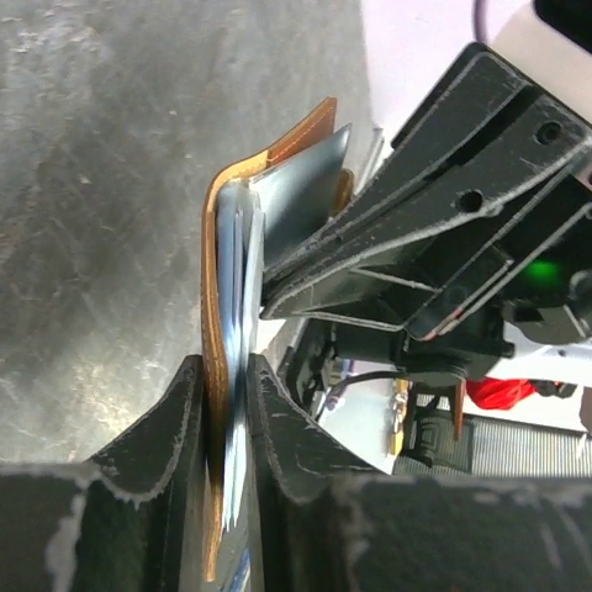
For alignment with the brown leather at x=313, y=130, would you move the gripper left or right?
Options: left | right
right
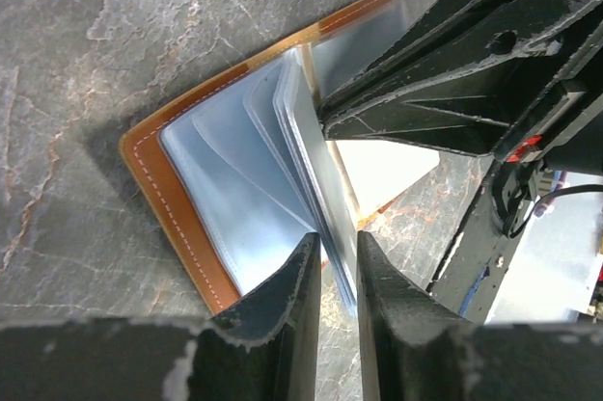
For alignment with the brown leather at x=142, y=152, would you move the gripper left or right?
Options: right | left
left
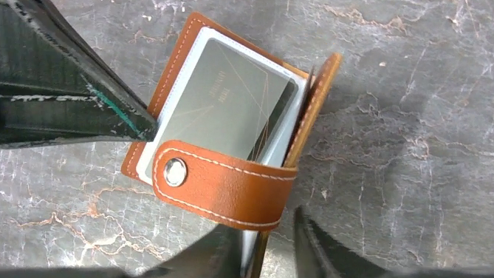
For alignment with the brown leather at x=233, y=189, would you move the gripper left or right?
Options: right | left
left
